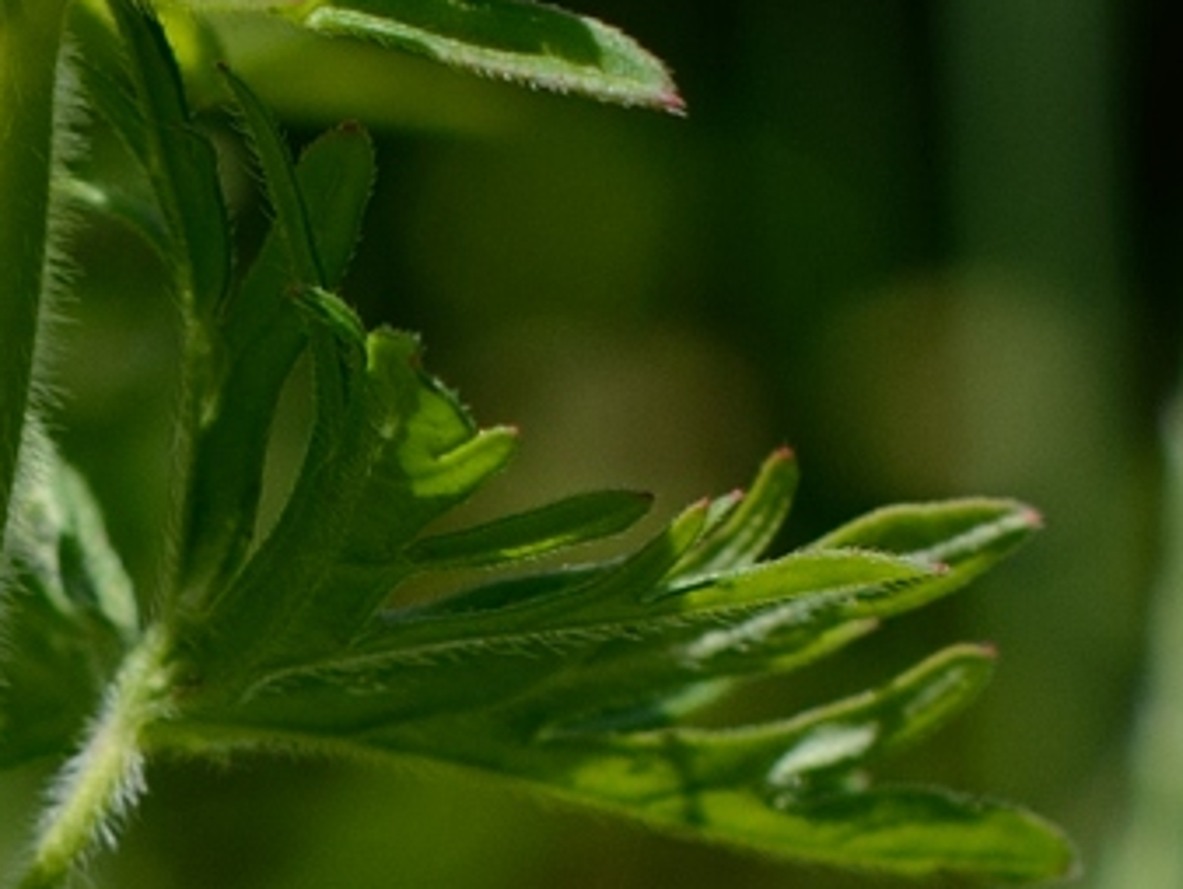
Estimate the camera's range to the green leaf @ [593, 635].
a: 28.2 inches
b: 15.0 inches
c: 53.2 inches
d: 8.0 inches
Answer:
d
